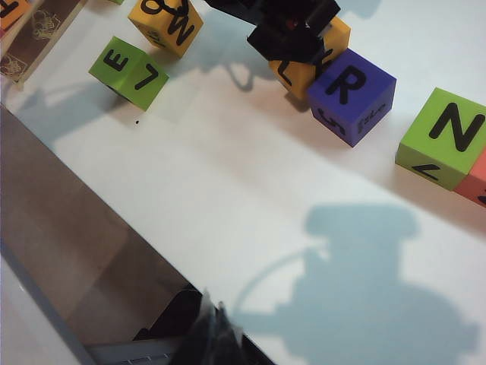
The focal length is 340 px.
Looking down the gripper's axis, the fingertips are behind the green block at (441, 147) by 6.5 in.
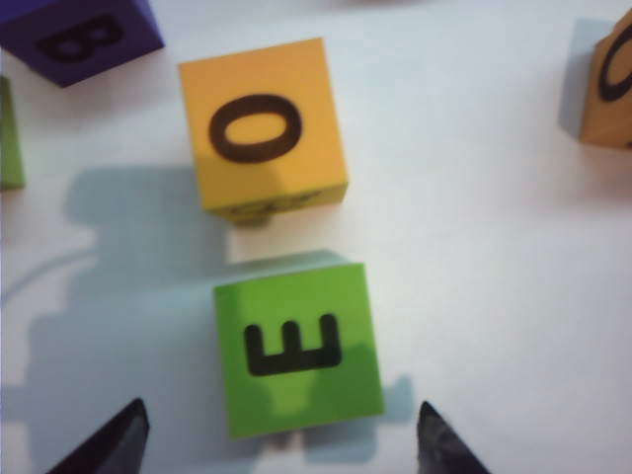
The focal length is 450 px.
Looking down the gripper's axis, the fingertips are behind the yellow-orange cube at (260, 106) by 3.5 in.
